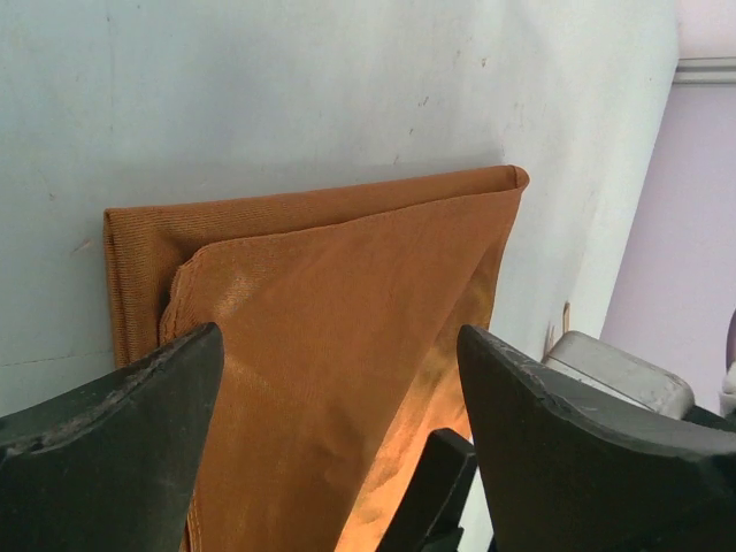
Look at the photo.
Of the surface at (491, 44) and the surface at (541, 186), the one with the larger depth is the surface at (541, 186).
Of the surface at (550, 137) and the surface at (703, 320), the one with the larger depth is the surface at (703, 320).
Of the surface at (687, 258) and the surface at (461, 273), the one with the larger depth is the surface at (687, 258).
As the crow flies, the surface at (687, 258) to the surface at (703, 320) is 9.0 centimetres.
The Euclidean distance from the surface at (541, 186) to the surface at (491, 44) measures 14.1 centimetres.
